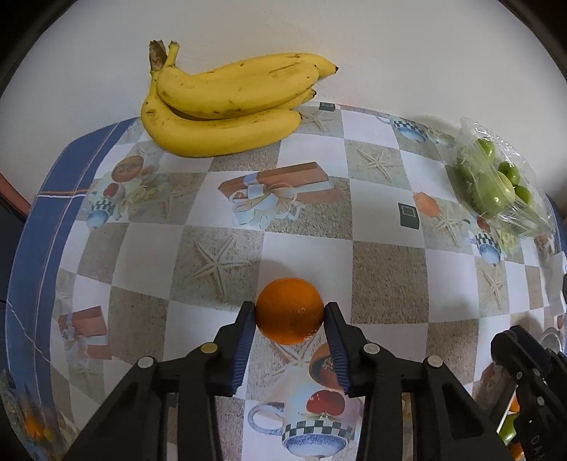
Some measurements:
(1) Is the orange located at column 290, row 311 small enough across to fit a 0.9 inches opening? Reply YES or NO.
Solution: NO.
(2) The orange located at column 290, row 311 is how far from the camera?
Solution: Roughly 4.3 inches.
